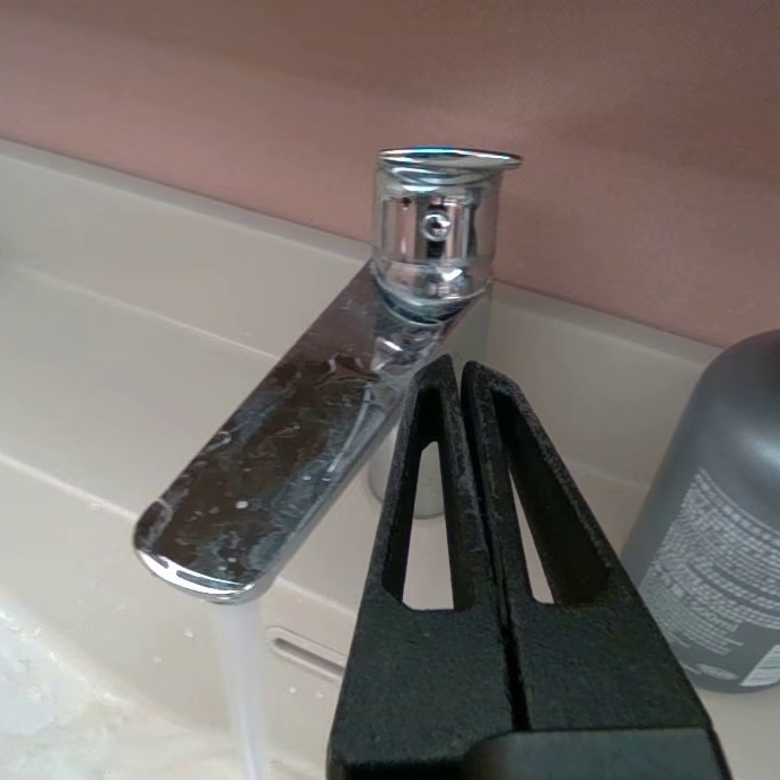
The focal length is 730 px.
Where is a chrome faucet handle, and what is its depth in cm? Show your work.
Location: (437, 182)
Edge pixels: (432, 317), (450, 148)
Apparent size = sqrt((450 - 432)^2 + (317 - 148)^2) = 170 px
Physical size: about 5.5 cm
Distance = focal length * physical size / apparent size = 730 * 5.5 / 170 = 23.6 cm
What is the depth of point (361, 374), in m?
0.23
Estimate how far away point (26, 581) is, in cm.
37.2
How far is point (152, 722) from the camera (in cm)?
36.6
